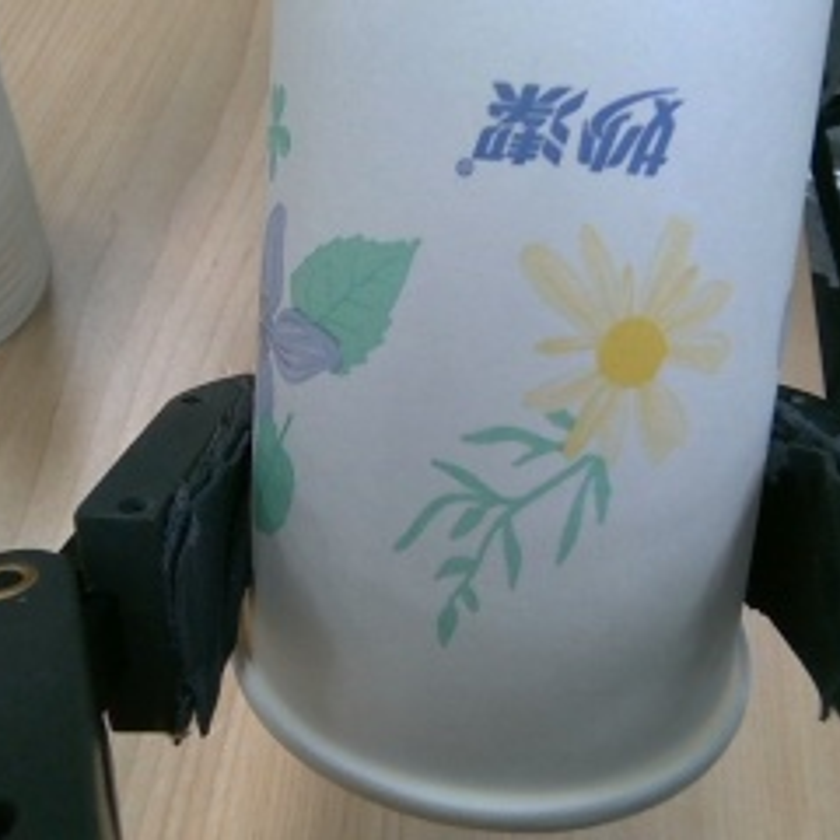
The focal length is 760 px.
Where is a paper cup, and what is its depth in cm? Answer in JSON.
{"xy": [540, 152], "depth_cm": 6.4}
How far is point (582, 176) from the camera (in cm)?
6.4
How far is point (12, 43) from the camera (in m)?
0.262
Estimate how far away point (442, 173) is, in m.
0.066
